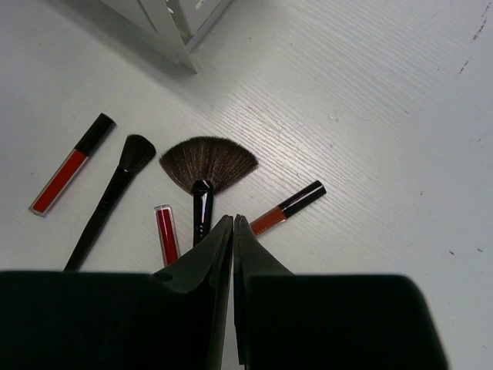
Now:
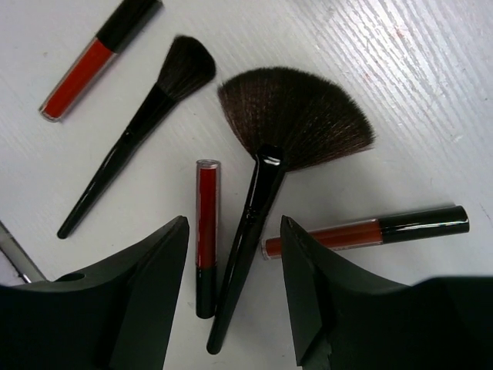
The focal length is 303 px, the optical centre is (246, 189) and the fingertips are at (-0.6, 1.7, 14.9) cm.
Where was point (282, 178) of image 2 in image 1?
[212, 200]
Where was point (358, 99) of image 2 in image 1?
[241, 142]
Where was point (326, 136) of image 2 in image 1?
[230, 164]
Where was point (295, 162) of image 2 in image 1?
[217, 186]
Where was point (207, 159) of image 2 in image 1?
[161, 205]
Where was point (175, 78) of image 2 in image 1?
[130, 159]
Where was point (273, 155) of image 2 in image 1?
[202, 186]
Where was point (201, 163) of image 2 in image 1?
[157, 207]
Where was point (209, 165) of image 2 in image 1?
[163, 207]
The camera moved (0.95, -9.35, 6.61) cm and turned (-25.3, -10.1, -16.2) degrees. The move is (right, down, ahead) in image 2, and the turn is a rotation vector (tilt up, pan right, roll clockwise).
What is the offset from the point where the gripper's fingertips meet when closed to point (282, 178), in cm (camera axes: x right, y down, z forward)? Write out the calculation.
In image 1: (212, 200)
Lens distortion: small
Corrected for the turn = (212, 200) rotated by (25.3, 10.1, 16.2) degrees = (284, 58)
Parallax in y = 58 - 178 = -120 px
Pixels from centre = 58 - 189 = -131 px
Depth = (focal length * move down - pixels from centre * move ahead) / parallax = (303 * (-9.35) - (-131) * 6.61) / (-120) = (-2833.05 - (-865.91)) / (-120) = -1967.14 / (-120) = 16.4 cm
Right of the camera = (x - centre x) * depth / focal length = (282 - 246) * 16.4 / 303 = 1.9 cm
Down from the camera = (y - centre y) * depth / focal length = (178 - 189) * 16.4 / 303 = -0.6 cm
From the fingertips = (right, down, depth) - fingertips = (1.9, -0.6, 16.4) - (-0.6, 1.7, 14.9) = (2.5, -2.3, 1.5) cm
If I closed now, would that point be between the fingertips? no
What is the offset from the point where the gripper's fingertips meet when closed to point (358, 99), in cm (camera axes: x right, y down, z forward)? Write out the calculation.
In image 1: (241, 142)
Lens distortion: small
Corrected for the turn = (241, 142) rotated by (25.3, 10.1, 16.2) degrees = (337, -8)
Parallax in y = -8 - 99 = -107 px
Pixels from centre = -8 - 189 = -197 px
Depth = (focal length * move down - pixels from centre * move ahead) / parallax = (303 * (-9.35) - (-197) * 6.61) / (-107) = (-2833.05 - (-1302.17)) / (-107) = -1530.88 / (-107) = 14.3 cm
Right of the camera = (x - centre x) * depth / focal length = (358 - 246) * 14.3 / 303 = 5.3 cm
Down from the camera = (y - centre y) * depth / focal length = (99 - 189) * 14.3 / 303 = -4.2 cm
From the fingertips = (right, down, depth) - fingertips = (5.3, -4.2, 14.3) - (-0.6, 1.7, 14.9) = (5.9, -5.9, -0.6) cm
If I closed now, would that point be between the fingertips? no
